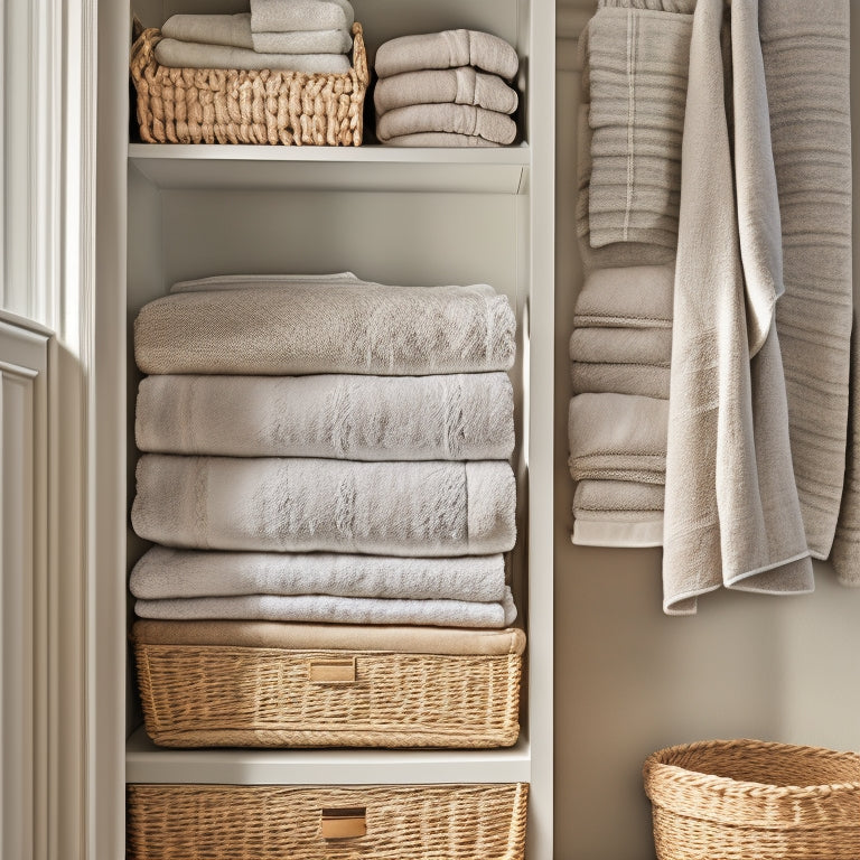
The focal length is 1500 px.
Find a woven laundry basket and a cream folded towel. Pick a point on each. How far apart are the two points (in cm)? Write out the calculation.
Woven laundry basket: at (325, 823), depth ≈ 154.0 cm
Cream folded towel: at (326, 330), depth ≈ 155.2 cm
Gap across the image ≈ 50.5 cm
Depth gap = 155.2 - 154.0 = 1.2 cm
Distance = √(gap across the image² + depth gap²) = √(50.5² + 1.2²) = 50.5 cm
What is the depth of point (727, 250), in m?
1.64
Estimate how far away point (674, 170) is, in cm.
170.3
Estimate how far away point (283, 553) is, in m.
1.56
